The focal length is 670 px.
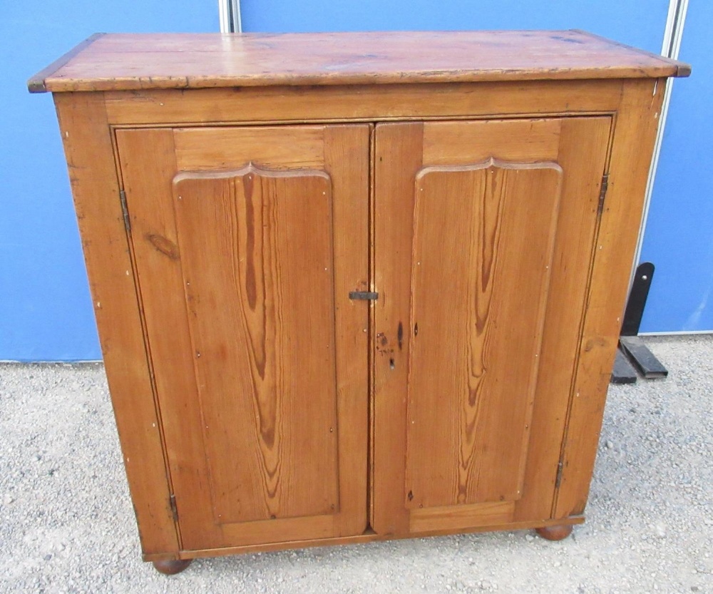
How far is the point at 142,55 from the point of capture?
135 cm

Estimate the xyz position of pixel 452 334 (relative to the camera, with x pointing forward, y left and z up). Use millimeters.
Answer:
(1413, -202, -78)

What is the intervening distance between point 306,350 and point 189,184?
41 centimetres

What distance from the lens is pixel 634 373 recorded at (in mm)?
2410

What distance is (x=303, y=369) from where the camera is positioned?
4.65 ft

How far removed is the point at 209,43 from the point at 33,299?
1319 millimetres

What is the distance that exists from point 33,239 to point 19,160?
275mm

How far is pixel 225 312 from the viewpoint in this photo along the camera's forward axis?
1.34 metres

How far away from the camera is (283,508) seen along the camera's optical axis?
5.17ft

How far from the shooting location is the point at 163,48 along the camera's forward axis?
1.45 m

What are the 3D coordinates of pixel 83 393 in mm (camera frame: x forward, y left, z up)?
(2350, 957, -339)

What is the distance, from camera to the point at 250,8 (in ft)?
6.65

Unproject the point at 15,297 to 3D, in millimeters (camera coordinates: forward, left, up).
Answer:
(2369, 1204, -3)

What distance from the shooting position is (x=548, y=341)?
146 centimetres

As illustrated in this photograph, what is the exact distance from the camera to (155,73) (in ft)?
3.83

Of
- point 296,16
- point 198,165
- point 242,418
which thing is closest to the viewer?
point 198,165

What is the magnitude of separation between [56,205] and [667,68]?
1.85 meters

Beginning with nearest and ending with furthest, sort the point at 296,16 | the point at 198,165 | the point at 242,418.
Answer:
the point at 198,165
the point at 242,418
the point at 296,16

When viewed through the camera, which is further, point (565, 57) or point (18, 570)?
point (18, 570)

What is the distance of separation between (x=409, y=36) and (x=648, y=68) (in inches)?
24.7

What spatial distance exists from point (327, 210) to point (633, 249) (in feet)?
2.12

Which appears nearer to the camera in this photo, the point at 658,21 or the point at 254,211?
the point at 254,211

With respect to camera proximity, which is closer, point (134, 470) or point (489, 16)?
point (134, 470)
